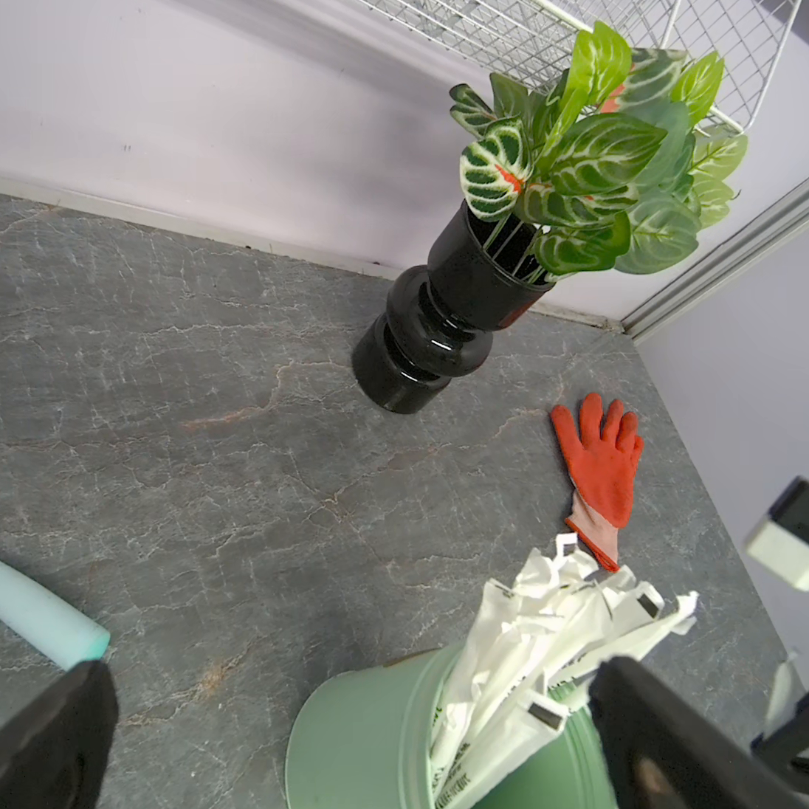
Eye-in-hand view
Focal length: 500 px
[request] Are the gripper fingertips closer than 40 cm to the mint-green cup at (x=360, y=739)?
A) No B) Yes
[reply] B)
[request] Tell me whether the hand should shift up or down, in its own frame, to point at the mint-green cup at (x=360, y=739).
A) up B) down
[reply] B)
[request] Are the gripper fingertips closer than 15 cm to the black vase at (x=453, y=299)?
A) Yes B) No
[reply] B)
